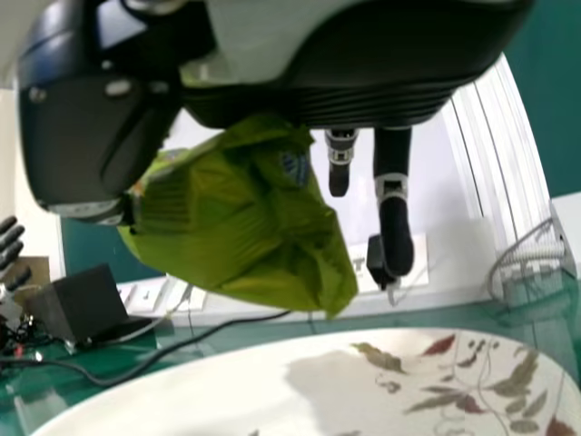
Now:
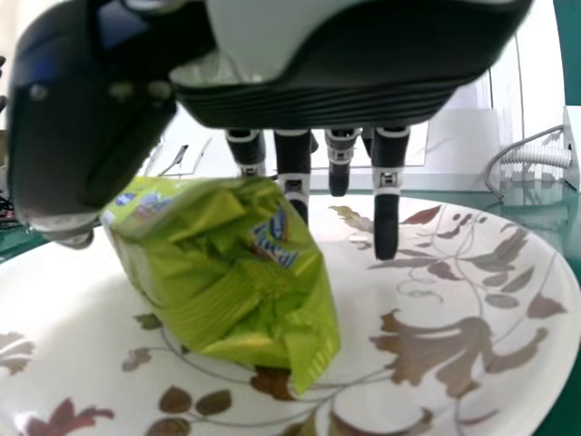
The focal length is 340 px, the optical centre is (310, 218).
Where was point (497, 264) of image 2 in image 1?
[516, 389]
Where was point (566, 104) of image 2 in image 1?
[551, 197]
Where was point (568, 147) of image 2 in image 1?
[560, 238]
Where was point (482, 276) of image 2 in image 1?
[504, 404]
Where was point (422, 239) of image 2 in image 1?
[444, 372]
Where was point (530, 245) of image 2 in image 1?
[541, 369]
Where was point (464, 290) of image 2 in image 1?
[491, 422]
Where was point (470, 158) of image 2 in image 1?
[471, 270]
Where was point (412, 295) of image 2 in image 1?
[448, 435]
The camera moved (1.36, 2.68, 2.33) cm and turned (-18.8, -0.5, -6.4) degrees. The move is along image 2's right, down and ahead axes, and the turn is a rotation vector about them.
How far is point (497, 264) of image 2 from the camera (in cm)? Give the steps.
Match in image 1: (516, 389)
Lens distortion: too large to triangulate
Depth by eye ≈ 13.9 cm
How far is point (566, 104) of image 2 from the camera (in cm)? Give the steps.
Match in image 1: (551, 197)
Lens distortion: too large to triangulate
Depth by eye ≈ 35.7 cm
